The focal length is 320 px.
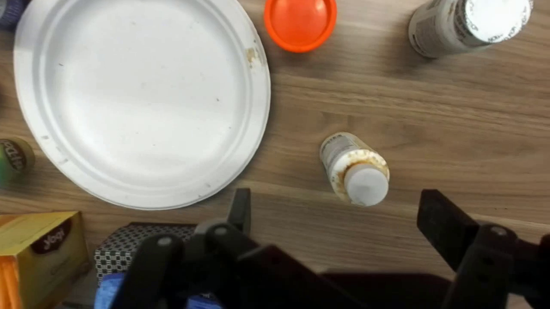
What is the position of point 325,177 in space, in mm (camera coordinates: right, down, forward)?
(47, 21, 306)

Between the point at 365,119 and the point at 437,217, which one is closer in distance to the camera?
the point at 437,217

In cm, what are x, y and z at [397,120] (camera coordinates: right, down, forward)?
(11.0, -3.3, 28.9)

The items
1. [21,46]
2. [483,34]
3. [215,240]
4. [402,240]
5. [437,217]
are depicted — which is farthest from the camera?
[402,240]

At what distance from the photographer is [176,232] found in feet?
0.961

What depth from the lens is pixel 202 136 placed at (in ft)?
0.974

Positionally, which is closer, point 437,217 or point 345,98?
point 437,217

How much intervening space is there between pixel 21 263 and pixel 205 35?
0.236 m

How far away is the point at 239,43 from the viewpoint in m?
0.259

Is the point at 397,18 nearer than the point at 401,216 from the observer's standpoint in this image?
Yes

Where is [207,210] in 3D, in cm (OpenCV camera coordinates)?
(-7.0, 5.5, 31.7)

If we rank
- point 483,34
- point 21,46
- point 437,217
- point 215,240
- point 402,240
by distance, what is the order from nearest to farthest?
point 215,240
point 437,217
point 483,34
point 21,46
point 402,240

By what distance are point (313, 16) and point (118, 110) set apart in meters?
0.196

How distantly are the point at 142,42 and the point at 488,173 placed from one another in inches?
13.34

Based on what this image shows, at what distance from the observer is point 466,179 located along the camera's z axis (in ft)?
0.987

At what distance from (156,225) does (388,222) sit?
0.757 feet

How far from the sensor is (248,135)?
279 millimetres

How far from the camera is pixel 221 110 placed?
290 millimetres

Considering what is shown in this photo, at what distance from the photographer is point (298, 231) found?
320 mm

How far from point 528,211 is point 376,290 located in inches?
12.11

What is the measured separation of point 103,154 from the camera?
0.303 m

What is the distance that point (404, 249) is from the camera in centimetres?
32.2

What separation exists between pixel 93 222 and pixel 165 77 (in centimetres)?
17.0
